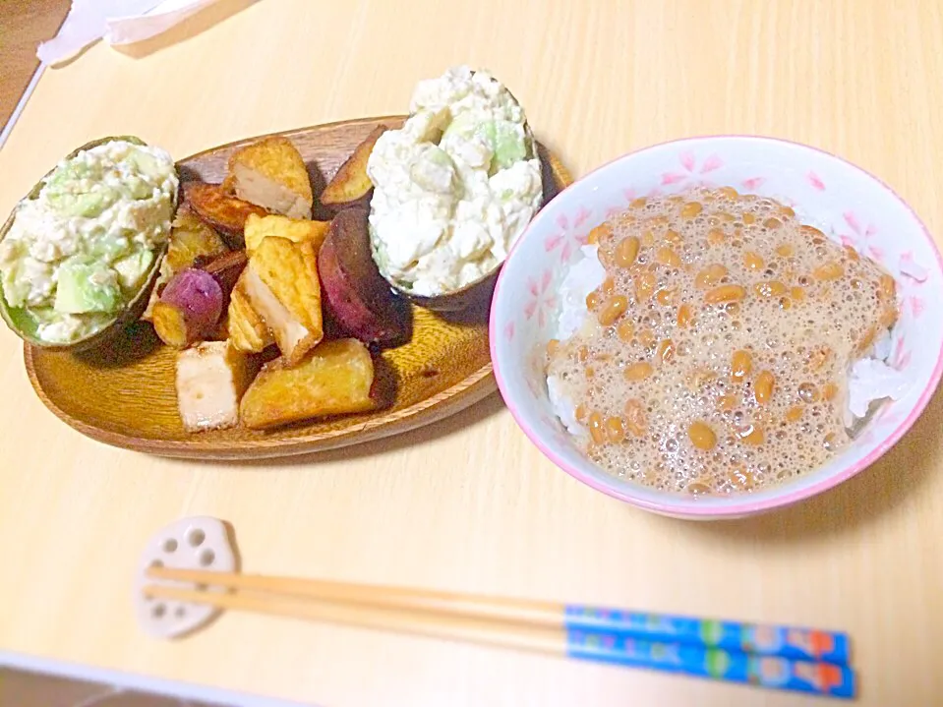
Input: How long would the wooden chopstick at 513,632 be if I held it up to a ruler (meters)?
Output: 0.215 m
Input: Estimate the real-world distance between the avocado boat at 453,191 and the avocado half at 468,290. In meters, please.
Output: 0.034 m
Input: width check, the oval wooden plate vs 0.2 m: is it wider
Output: No
